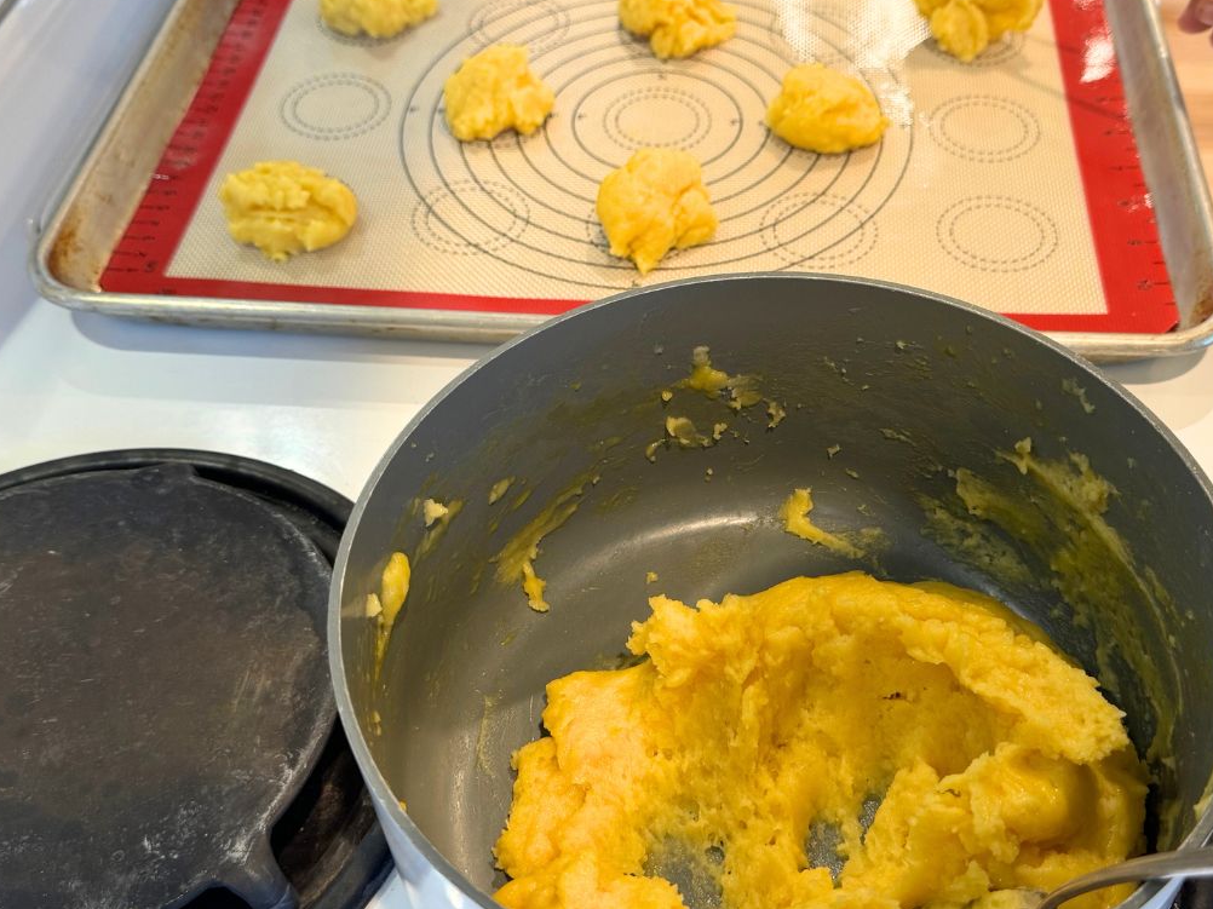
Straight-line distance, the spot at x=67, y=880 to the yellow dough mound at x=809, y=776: 0.21 m.
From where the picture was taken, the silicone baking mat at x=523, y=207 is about 0.60 m away.
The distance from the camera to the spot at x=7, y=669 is 0.45 m.
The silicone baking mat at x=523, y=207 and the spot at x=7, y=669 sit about 0.26 m from each other.
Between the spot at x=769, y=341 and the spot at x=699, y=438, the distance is 0.05 m.
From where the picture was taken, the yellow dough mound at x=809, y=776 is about 0.48 m away.
